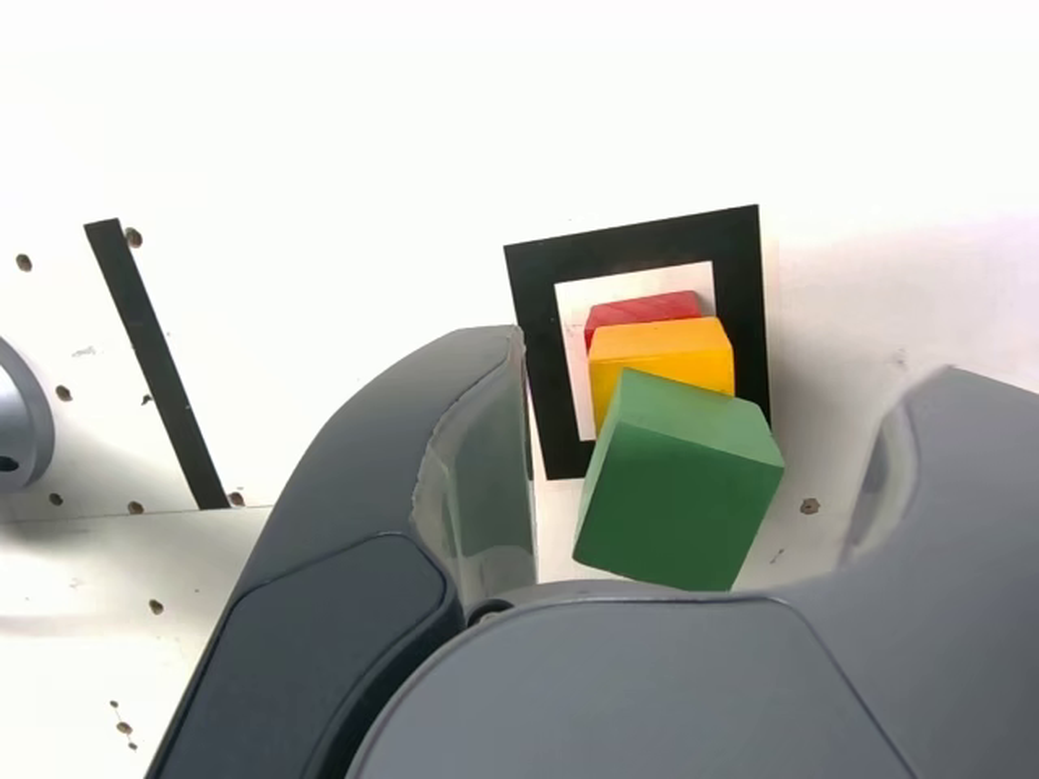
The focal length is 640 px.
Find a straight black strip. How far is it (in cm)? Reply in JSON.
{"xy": [156, 365], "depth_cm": 30.6}
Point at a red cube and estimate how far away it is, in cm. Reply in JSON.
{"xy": [643, 310], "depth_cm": 23.7}
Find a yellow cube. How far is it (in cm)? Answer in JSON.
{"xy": [656, 365], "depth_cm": 17.9}
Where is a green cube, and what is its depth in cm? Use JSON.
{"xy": [677, 482], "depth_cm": 14.9}
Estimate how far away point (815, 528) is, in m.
0.273
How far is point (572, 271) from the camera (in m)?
0.253
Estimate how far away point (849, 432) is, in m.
0.256
